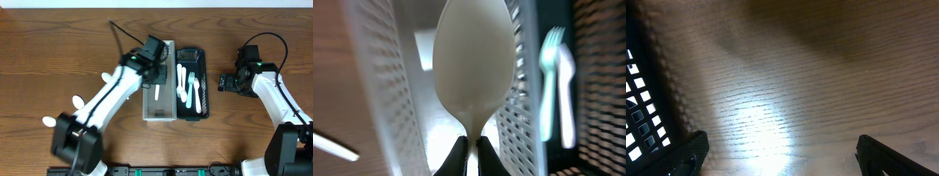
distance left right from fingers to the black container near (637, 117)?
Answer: Estimate: 118 millimetres left.
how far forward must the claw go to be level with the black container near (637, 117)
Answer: Looks like 35 millimetres.
